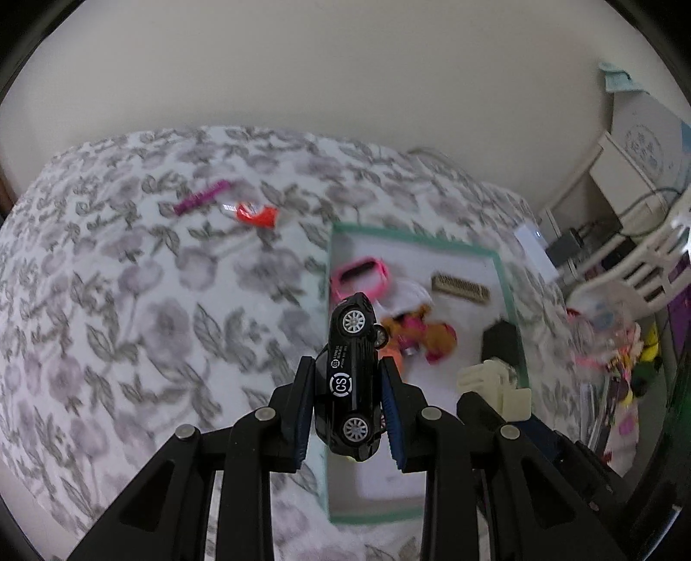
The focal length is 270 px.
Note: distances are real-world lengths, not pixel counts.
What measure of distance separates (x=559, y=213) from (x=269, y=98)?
71.5 cm

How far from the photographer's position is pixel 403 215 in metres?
0.35

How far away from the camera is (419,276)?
0.30 m

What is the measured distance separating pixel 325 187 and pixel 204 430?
0.33m

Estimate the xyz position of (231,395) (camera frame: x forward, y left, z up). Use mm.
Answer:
(211, 101, -89)

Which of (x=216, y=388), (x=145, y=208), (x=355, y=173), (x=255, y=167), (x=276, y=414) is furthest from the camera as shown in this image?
(x=355, y=173)

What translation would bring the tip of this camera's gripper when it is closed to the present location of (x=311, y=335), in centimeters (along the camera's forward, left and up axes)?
(12.2, 3.1, -0.2)

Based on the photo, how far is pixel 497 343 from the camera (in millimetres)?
251

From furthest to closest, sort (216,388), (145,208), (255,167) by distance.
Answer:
1. (255,167)
2. (145,208)
3. (216,388)

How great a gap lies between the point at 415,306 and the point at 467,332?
0.10 meters

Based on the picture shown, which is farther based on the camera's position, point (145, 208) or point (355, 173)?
point (355, 173)

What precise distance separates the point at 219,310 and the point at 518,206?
1.868 ft

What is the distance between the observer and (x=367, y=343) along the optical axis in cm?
11.4

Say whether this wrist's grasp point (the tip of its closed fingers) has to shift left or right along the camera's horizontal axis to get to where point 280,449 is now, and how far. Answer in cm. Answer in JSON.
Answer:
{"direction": "left", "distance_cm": 1.8}

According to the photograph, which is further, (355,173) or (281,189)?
(355,173)

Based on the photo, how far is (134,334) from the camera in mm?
210

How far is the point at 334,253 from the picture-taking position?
29.0 centimetres

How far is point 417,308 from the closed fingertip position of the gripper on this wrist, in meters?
0.13

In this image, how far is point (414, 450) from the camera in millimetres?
66

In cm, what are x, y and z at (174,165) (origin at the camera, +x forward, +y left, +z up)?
(32.1, 27.0, 20.8)

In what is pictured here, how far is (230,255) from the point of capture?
0.895ft

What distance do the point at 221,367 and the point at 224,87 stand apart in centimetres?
47.3

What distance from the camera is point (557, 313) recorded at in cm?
33.9

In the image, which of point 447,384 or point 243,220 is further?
point 243,220

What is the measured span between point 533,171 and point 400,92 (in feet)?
1.13

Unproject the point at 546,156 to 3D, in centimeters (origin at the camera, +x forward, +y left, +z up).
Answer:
(39.2, -44.1, 30.6)

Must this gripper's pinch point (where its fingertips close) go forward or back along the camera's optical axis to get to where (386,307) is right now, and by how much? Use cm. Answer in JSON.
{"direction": "forward", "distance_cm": 12.2}
